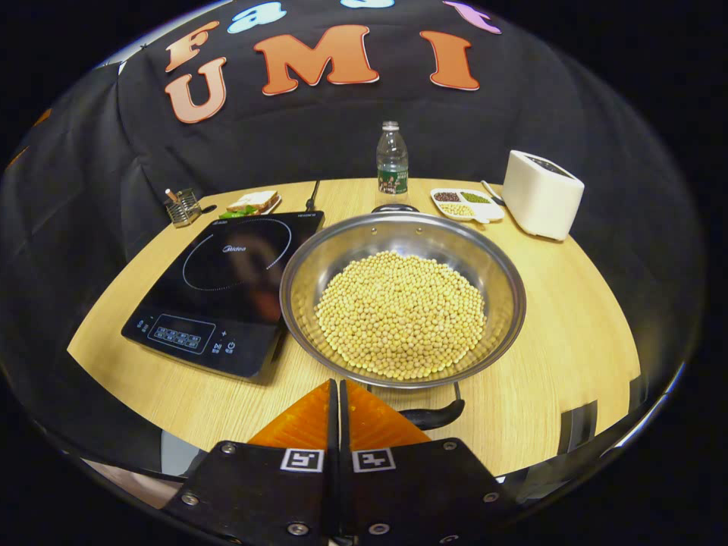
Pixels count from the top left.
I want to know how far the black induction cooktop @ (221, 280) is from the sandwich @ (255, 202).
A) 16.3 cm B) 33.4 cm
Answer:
B)
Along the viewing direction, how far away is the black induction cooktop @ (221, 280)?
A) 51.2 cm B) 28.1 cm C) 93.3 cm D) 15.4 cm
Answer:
B)
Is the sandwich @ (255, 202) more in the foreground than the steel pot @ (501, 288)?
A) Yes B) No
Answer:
B)
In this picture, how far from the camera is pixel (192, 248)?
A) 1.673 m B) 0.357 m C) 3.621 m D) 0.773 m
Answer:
B)
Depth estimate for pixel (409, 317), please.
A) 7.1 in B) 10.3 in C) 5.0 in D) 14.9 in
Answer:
B)
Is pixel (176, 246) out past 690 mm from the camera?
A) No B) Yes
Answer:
A)
